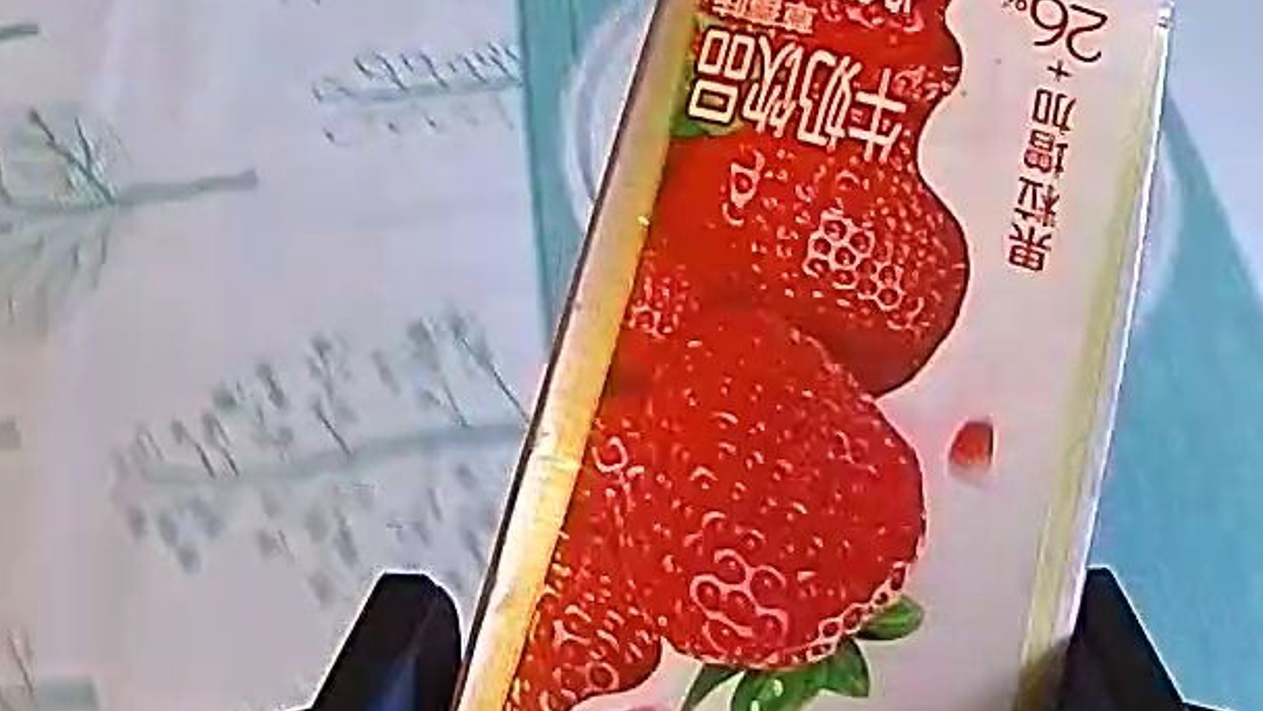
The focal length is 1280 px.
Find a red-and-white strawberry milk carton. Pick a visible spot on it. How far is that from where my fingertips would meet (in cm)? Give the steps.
Where the fingertips would meet: pixel (729, 626), depth ≈ 13.1 cm
Red-and-white strawberry milk carton: pixel (794, 533), depth ≈ 11.1 cm
Ahead = object depth - fingertip depth = 11.1 - 13.1 = -2.0 cm
Right of the fingertips ≈ 0.6 cm
Down from the fingertips ≈ -1.4 cm
Total distance = √(ahead² + right² + down²) = √((-2.0)² + 0.6² + (-1.4)²) = 2.5 cm
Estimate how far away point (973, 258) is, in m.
0.120
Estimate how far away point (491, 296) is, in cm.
37.7
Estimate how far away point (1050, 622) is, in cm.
11.2
